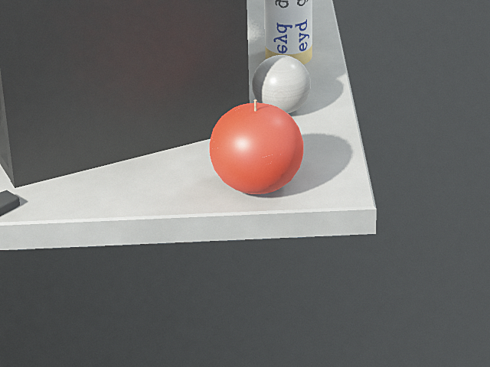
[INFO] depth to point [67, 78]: 136 centimetres
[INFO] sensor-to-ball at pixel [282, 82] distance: 146 centimetres
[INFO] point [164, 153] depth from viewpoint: 144 centimetres
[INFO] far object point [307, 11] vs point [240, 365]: point [240, 365]
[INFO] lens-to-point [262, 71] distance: 147 centimetres
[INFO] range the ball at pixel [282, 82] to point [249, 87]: 9 centimetres
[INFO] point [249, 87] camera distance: 154 centimetres
